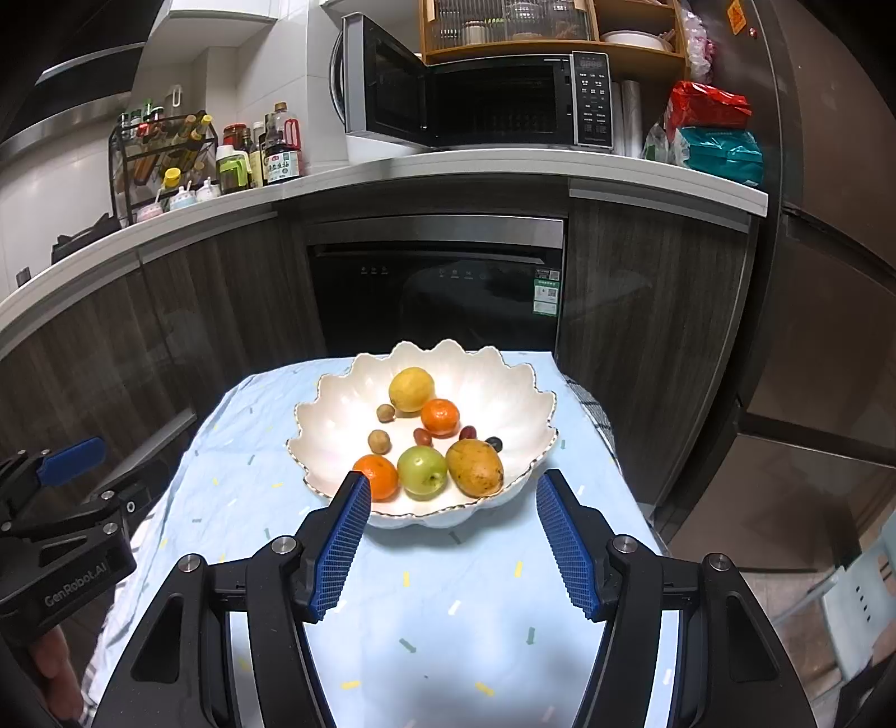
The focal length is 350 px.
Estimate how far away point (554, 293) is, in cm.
55.9
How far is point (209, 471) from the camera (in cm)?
35.1
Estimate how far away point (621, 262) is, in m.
0.481
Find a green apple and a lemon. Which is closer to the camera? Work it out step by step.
Green apple: at (421, 466), depth ≈ 31.1 cm
Lemon: at (412, 387), depth ≈ 41.2 cm
Depths: 31.1 < 41.2
Answer: green apple
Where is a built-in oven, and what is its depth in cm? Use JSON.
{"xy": [477, 281], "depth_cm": 60.7}
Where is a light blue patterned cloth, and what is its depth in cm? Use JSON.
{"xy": [452, 628], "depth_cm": 22.0}
